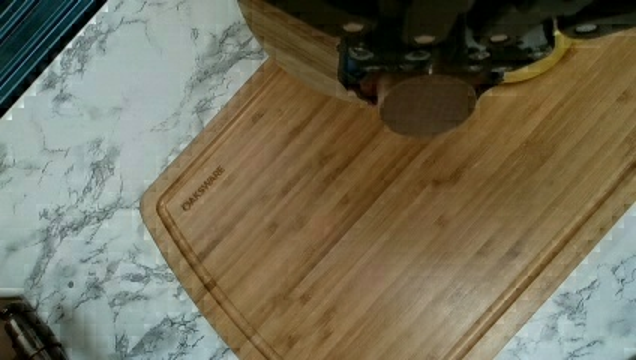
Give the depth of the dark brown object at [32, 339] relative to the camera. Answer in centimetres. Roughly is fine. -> 33 centimeters
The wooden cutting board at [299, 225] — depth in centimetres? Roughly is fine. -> 37 centimeters
